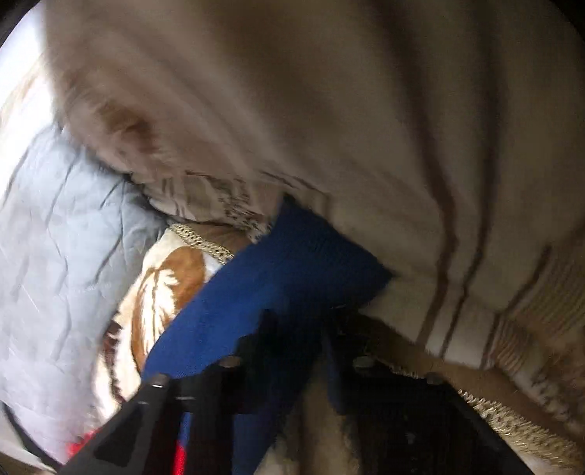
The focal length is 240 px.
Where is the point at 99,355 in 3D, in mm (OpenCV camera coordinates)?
(-228, 133, 187)

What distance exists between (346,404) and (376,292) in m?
0.069

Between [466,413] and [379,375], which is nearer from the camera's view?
[466,413]

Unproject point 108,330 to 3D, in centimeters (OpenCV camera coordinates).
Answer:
(-20.9, 10.0, 19.7)

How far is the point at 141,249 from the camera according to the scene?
220 mm

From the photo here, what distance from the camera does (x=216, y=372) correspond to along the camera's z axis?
67 mm

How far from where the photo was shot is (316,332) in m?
0.114

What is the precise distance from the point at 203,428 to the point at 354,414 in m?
0.040

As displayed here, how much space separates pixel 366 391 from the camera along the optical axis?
57 mm

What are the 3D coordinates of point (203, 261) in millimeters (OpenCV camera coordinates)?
(-73, 19, 187)

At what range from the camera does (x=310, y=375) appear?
0.108m

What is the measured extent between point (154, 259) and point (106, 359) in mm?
145

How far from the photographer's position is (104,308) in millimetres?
194

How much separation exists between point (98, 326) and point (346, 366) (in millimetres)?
268

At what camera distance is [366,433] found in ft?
0.139

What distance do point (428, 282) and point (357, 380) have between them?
0.215 ft

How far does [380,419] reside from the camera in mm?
46

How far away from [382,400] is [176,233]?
0.755 feet

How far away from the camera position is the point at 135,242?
21.6cm
